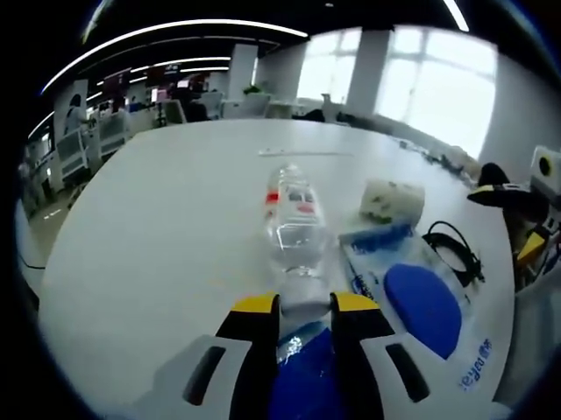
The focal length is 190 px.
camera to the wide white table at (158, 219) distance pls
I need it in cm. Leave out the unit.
18.2
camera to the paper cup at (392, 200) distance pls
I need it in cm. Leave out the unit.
21.7
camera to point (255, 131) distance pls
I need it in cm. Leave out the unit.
59.9
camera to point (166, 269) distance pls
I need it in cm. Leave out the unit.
13.4
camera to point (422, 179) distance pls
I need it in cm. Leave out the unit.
50.1
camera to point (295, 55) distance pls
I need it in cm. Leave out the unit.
332.1
